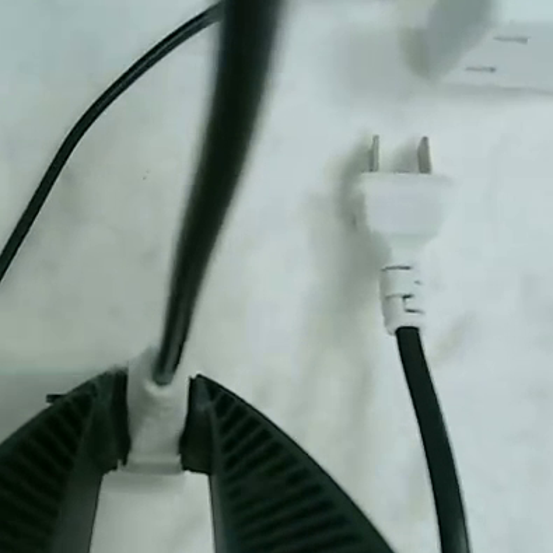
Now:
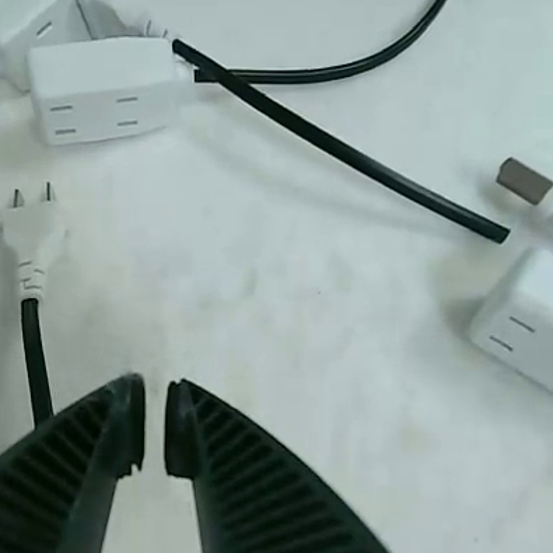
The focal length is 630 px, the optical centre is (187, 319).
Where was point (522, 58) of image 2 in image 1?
out of view
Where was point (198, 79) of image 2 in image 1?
out of view
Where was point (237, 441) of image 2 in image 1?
on the gripper
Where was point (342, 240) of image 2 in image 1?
out of view
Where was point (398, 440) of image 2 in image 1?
out of view
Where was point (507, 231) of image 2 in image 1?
out of view
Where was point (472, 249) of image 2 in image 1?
out of view
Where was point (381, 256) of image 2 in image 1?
out of view
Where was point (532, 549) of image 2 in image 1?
out of view
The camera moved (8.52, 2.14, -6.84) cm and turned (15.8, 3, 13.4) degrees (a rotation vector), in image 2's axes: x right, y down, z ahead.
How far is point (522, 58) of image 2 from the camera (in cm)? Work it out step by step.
Match in image 1: out of view, so can't triangulate
Depth ≈ 22.0 cm
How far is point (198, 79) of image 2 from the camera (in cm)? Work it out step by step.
Match in image 1: out of view, so can't triangulate
Depth ≈ 22.7 cm
